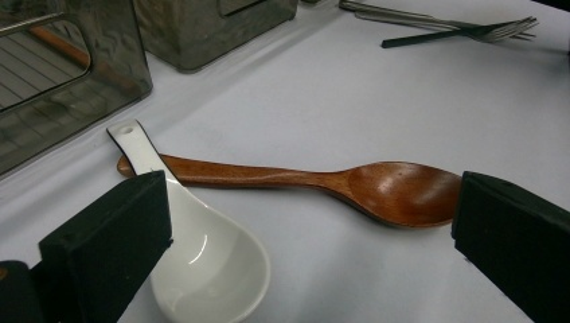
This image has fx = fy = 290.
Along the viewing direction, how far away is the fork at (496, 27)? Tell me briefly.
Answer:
Its depth is about 324 mm.
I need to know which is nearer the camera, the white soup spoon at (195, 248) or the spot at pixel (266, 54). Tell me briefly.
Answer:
The white soup spoon at (195, 248) is nearer.
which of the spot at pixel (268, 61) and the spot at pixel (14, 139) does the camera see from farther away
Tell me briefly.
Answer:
The spot at pixel (268, 61) is deeper.
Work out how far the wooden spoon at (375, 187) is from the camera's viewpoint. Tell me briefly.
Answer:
It's roughly 158 mm from the lens.
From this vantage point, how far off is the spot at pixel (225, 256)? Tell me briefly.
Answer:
I'd say 123 mm.
